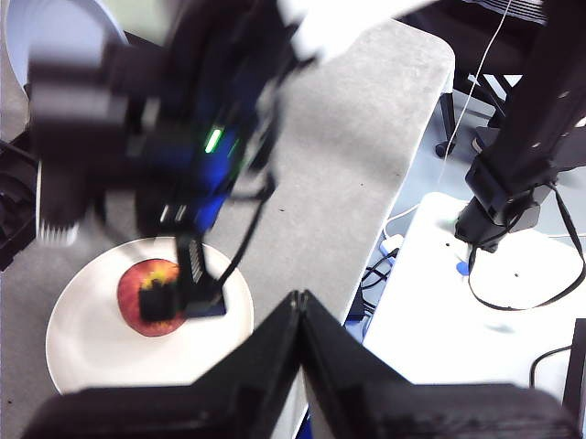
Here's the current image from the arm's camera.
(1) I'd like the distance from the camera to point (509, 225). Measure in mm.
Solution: 479
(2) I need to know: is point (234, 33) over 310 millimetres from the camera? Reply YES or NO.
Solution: NO.
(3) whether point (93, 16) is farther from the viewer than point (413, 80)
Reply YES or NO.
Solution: NO.
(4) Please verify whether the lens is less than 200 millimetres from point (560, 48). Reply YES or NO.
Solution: NO.
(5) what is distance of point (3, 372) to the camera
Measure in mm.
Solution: 405
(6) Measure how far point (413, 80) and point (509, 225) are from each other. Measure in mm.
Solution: 357
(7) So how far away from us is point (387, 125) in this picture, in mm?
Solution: 658
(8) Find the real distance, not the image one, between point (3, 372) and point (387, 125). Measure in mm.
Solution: 581
